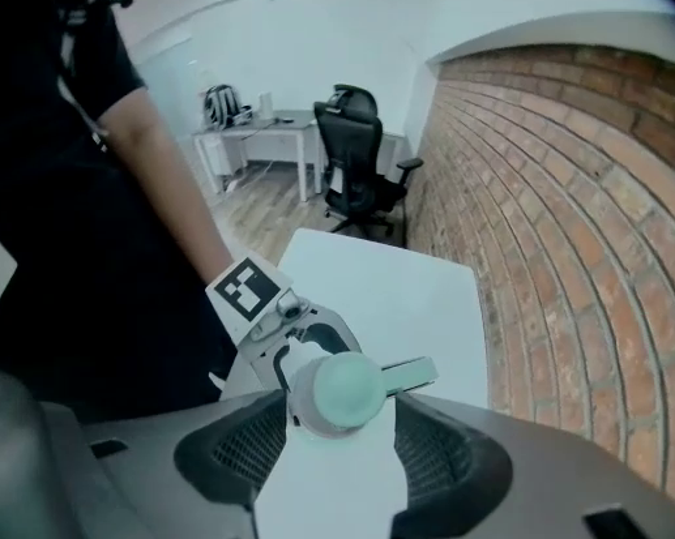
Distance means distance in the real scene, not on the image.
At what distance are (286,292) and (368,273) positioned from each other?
0.36 m

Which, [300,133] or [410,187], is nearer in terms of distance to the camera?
[300,133]

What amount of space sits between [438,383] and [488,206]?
0.58 m

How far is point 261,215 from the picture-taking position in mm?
1923

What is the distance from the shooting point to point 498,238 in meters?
0.49

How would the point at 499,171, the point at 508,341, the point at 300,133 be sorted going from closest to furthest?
the point at 508,341, the point at 499,171, the point at 300,133

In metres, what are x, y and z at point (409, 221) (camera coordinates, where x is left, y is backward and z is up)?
(-0.622, -1.671, 0.432)

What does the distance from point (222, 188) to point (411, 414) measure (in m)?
2.82

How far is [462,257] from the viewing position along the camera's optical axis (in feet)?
2.22

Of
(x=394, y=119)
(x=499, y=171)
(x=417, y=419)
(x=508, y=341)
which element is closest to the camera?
(x=417, y=419)

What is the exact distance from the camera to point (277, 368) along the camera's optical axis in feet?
0.66

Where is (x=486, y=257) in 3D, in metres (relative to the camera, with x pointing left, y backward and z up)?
(-0.459, -0.530, 0.049)

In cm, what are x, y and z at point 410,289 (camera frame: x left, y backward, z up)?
(-20.1, -52.1, -5.1)

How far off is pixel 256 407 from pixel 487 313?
598 mm

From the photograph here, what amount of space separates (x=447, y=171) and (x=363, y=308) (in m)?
1.00

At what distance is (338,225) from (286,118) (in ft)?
3.83

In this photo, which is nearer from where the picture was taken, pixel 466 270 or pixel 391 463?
pixel 391 463

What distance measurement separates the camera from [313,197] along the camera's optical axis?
2.15 meters

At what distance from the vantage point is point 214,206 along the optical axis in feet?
6.62

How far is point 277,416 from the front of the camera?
0.08 m

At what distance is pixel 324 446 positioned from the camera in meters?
0.28

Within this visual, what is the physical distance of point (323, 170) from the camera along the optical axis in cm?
209.2

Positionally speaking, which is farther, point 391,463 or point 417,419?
point 391,463
